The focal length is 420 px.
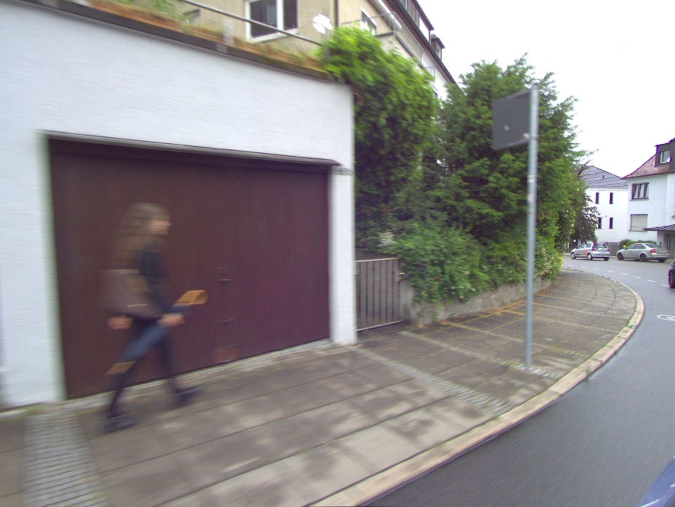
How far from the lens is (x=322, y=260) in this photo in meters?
5.40

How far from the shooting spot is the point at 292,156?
4.87 m

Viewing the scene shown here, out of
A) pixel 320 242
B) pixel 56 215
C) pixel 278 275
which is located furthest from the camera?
pixel 320 242

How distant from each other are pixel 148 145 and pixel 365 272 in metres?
3.39

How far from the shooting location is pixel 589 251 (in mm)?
34661

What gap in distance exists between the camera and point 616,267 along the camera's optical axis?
2521 centimetres

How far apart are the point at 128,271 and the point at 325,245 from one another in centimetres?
265

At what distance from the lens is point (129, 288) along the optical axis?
304 cm

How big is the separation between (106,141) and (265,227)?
180cm

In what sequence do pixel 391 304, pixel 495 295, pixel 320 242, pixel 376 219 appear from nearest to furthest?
pixel 320 242, pixel 391 304, pixel 376 219, pixel 495 295

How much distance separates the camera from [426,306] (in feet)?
21.8

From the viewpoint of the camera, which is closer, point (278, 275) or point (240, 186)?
point (240, 186)

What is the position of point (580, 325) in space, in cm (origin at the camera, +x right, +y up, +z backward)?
(437, -124, -737)

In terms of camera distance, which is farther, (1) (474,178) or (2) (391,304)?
(1) (474,178)

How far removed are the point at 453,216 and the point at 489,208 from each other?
83 cm

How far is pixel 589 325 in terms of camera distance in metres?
7.47

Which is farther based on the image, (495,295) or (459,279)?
(495,295)

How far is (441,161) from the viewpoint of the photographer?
8411 millimetres

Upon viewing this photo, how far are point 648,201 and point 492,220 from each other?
41.6 m

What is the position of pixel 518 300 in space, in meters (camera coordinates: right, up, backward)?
(4.26, -1.05, -9.69)

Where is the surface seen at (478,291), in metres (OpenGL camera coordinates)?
(2.73, -0.70, -7.98)

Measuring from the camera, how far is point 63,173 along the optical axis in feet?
12.0

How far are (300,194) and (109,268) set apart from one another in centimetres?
253
